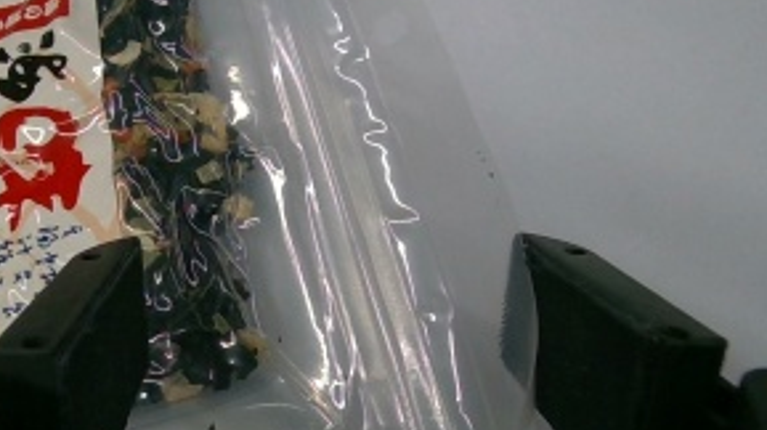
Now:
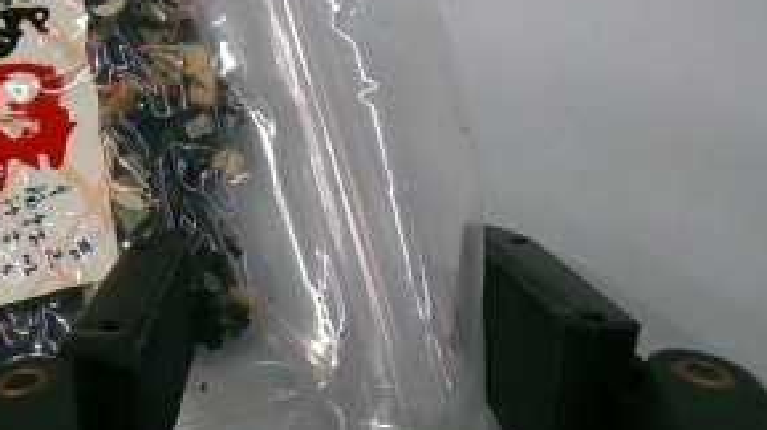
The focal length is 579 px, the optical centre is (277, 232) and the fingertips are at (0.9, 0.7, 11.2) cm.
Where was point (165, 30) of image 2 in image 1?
[178, 79]
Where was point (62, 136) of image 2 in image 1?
[75, 178]
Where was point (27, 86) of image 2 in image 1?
[43, 129]
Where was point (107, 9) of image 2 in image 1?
[122, 58]
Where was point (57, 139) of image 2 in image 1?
[70, 181]
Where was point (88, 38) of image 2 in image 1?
[104, 85]
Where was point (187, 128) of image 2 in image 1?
[198, 173]
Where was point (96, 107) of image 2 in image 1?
[110, 151]
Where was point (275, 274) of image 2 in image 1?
[284, 316]
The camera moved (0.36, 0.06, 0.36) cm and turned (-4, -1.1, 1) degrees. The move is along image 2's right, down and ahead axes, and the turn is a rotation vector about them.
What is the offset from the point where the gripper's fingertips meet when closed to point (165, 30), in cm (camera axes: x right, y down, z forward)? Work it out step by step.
Match in image 1: (178, 79)
Lens distortion: small
Corrected for the turn = (178, 79) rotated by (4, 1.1, -1) degrees = (184, 37)
Disparity in x = 184 − 165 = 19 px
Pixels from centre = 184 − 277 = -93 px
Depth = (focal length × move right − pixels from centre × move ahead) ÷ disparity = (579 × 0.36 − (-93) × 0.36) ÷ 19 = (208.44 − (-33.48)) ÷ 19 = 241.92 ÷ 19 = 12.7 cm
Right of the camera = (x − centre x) × depth ÷ focal length = (165 − 277) × 12.7 ÷ 579 = -2.5 cm
Down from the camera = (y − centre y) × depth ÷ focal length = (30 − 232) × 12.7 ÷ 579 = -4.4 cm
From the fingertips = (right, down, depth) − fingertips = (-2.5, -4.4, 12.7) − (0.9, 0.7, 11.2) = (-3.4, -5.1, 1.5) cm
Between the fingers? no
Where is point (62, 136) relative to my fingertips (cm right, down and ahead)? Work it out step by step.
Match in image 1: (75, 178)
Lens distortion: small
Corrected for the turn = (75, 178) rotated by (4, 1.1, -1) degrees = (84, 141)
Disparity in x = 84 − 62 = 22 px
Pixels from centre = 84 − 277 = -193 px
Depth = (focal length × move right − pixels from centre × move ahead) ÷ disparity = (579 × 0.36 − (-193) × 0.36) ÷ 22 = (208.44 − (-69.48)) ÷ 22 = 277.92 ÷ 22 = 12.6 cm
Right of the camera = (x − centre x) × depth ÷ focal length = (62 − 277) × 12.6 ÷ 579 = -4.7 cm
Down from the camera = (y − centre y) × depth ÷ focal length = (136 − 232) × 12.6 ÷ 579 = -2.1 cm
From the fingertips = (right, down, depth) − fingertips = (-4.7, -2.1, 12.6) − (0.9, 0.7, 11.2) = (-5.6, -2.8, 1.4) cm
Between the fingers? no
